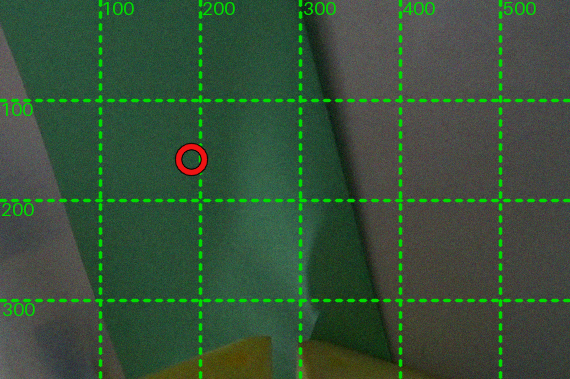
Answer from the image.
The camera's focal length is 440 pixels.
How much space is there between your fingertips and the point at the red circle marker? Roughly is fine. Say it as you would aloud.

Five centimetres.

